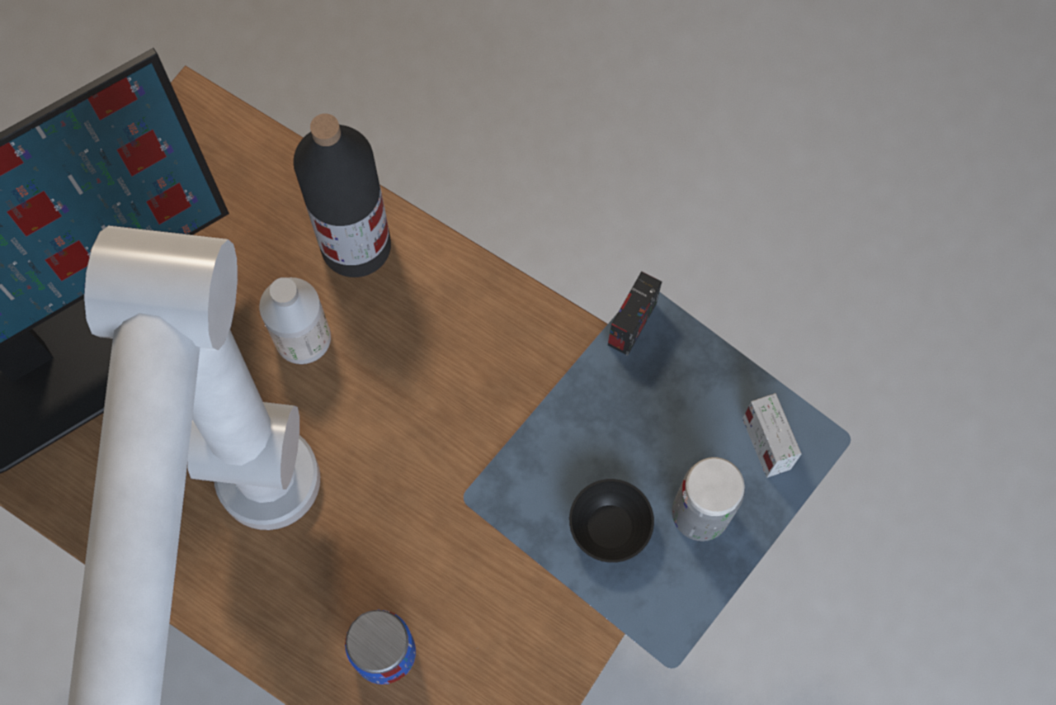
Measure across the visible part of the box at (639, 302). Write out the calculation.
True size ≈ 9.8 cm
Edge pixels: (614, 348), (654, 277)
Size in pixels = √((654 − 614)² + (348 − 277)²) = 81 px
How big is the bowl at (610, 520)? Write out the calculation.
True size ≈ 9.7 cm
Edge pixels: (569, 520), (653, 520)
Size in pixels = 653 − 569 = 84 px
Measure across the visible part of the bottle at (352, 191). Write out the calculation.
True size ≈ 8.5 cm
Edge pixels: (306, 206), (379, 183)
Size in pixels = √((379 − 306)² + (206 − 183)²) = 77 px
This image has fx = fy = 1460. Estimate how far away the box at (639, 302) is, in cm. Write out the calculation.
Depth = focal length × true size ÷ size in pixels = 1460 × 9.8 ÷ 81 = 176.6 cm
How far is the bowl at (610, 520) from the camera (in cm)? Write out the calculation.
Depth = focal length × true size ÷ size in pixels = 1460 × 9.7 ÷ 84 = 168.6 cm
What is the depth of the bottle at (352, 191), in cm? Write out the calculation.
Depth = focal length × true size ÷ size in pixels = 1460 × 8.5 ÷ 77 = 161.2 cm
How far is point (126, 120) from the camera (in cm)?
140.7
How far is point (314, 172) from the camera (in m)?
1.557
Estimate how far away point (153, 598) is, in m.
1.120
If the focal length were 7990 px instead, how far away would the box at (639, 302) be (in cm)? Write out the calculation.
Depth = focal length × true size ÷ size in pixels = 7990 × 9.8 ÷ 81 = 966.7 cm
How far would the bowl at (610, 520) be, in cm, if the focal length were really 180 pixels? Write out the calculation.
Depth = focal length × true size ÷ size in pixels = 180 × 9.7 ÷ 84 = 20.8 cm
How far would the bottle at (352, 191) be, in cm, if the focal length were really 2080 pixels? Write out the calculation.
Depth = focal length × true size ÷ size in pixels = 2080 × 8.5 ÷ 77 = 229.6 cm
